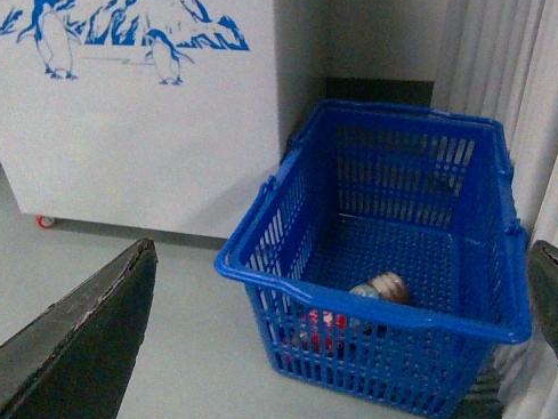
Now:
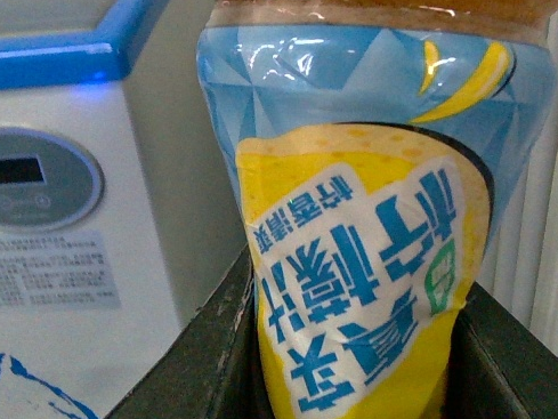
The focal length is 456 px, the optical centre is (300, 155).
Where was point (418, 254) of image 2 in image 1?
moved
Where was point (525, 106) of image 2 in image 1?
moved
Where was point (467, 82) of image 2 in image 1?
out of view
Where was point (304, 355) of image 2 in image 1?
moved
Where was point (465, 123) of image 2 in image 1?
out of view
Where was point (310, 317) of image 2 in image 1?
moved
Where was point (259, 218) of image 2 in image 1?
moved
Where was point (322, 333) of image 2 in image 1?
moved
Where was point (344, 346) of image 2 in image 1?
moved
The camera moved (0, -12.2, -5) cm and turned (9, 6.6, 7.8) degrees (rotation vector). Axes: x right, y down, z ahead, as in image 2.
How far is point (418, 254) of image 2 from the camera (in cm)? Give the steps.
Match in image 1: it moved, so can't triangulate
Depth: about 6.4 cm
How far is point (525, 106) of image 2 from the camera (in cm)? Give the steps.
Match in image 1: it moved, so can't triangulate
Depth: about 6.5 cm
